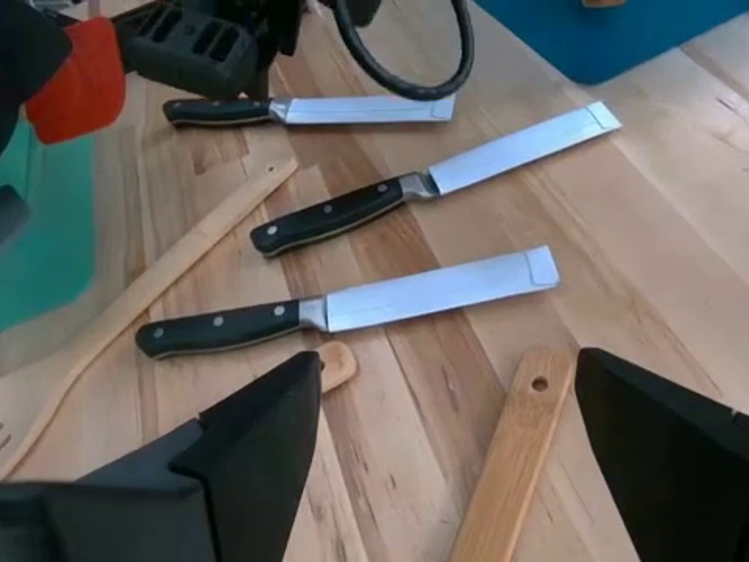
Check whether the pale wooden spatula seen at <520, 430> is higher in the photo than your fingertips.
no
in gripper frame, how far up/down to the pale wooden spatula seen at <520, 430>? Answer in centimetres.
down 8.8cm
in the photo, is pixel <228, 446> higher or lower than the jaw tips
lower
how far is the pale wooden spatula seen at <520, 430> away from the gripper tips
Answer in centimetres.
around 13.5cm
